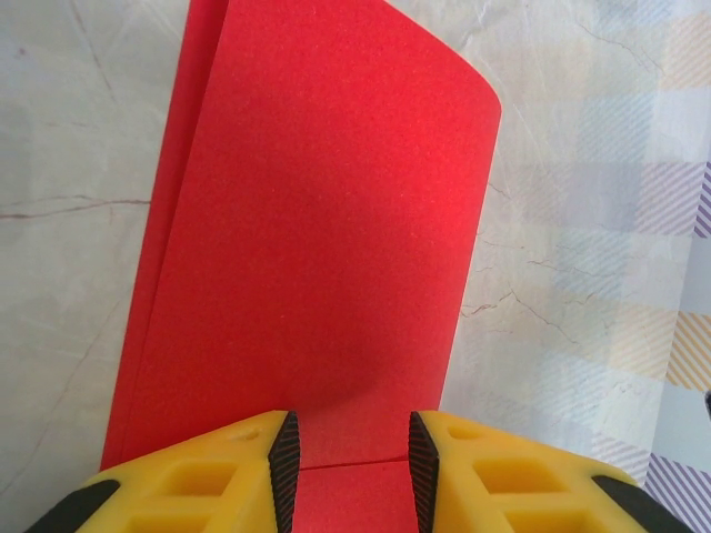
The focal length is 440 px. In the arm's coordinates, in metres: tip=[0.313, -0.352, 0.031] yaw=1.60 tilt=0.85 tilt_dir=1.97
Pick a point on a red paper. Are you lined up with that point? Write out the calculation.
Red paper: pixel (309, 291)
Where the gripper would land if it went straight down: (311, 412)
Gap right in the picture: about 0.000 m
Gap up in the picture: about 0.029 m
Picture right, in the arm's axes = (cos(yaw), sin(yaw)) = (cos(1.60), sin(1.60)) = (-0.029, 1.000)
Picture up, in the arm's axes = (-sin(yaw), cos(yaw)) = (-1.000, -0.029)
Move = gap right * picture right + gap up * picture up = 0.000 * (-0.029, 1.000) + 0.029 * (-1.000, -0.029) = (-0.029, -0.001) m
Goal = tip + move = (0.313, -0.352) + (-0.029, -0.001) = (0.284, -0.353) m
Distance to move = sqrt((-0.029)^2 + (-0.001)^2) = 0.029 m
Lined up (within 0.02 m)? 0.029 >= 0.02, so no
